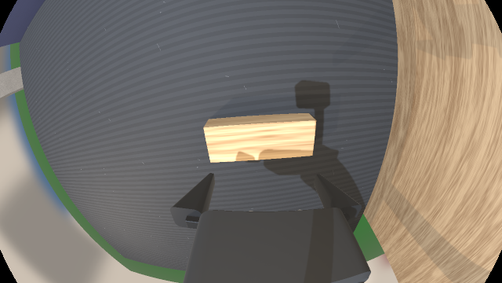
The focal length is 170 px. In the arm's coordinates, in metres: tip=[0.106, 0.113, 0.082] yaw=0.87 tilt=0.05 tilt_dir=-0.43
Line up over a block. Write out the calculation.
Block: pixel (260, 137)
Going straight down, the gripper lands at: (261, 144)
Gap right in the image ≈ -0.003 m
Gap up in the image ≈ 0.012 m
Image right, in the arm's axes = (cos(yaw), sin(yaw)) = (cos(0.87), sin(0.87)) = (0.645, 0.764)
Image up, in the arm's axes = (-sin(yaw), cos(yaw)) = (-0.764, 0.645)
Move = gap right × image right + gap up × image up = -0.003 × (0.645, 0.764) + 0.012 × (-0.764, 0.645) = (-0.011, 0.005) m
Target = tip + move = (0.106, 0.113) + (-0.011, 0.005) = (0.095, 0.118) m
Length of the move = √((-0.011)² + 0.005²) = 0.012 m
Lined up to begin with (within 0.02 m)? 0.012 < 0.02, so yes
